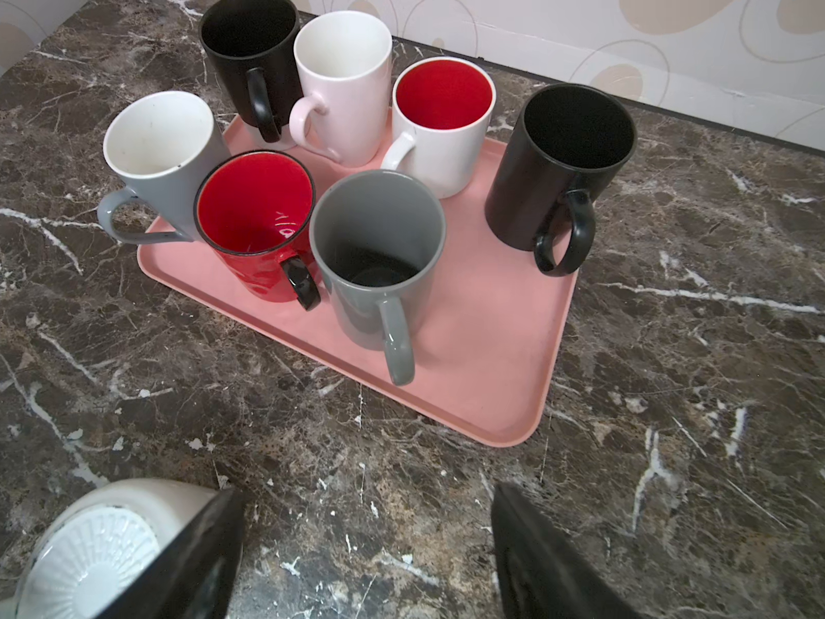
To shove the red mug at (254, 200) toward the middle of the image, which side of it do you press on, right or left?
Left.
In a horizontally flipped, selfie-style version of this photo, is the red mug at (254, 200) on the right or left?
Right.
